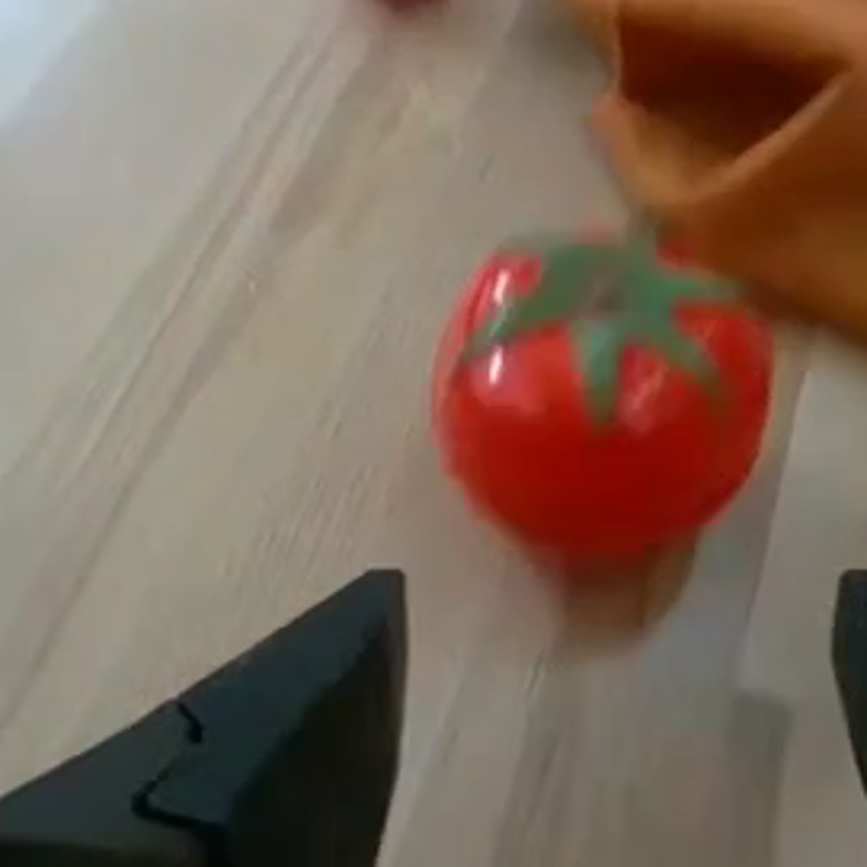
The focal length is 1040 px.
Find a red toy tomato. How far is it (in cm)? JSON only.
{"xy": [609, 350], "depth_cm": 14.8}
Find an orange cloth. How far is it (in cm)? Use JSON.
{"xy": [843, 7], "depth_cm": 21.0}
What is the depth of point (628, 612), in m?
0.18
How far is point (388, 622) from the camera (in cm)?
9.4
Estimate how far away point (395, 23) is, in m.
0.25
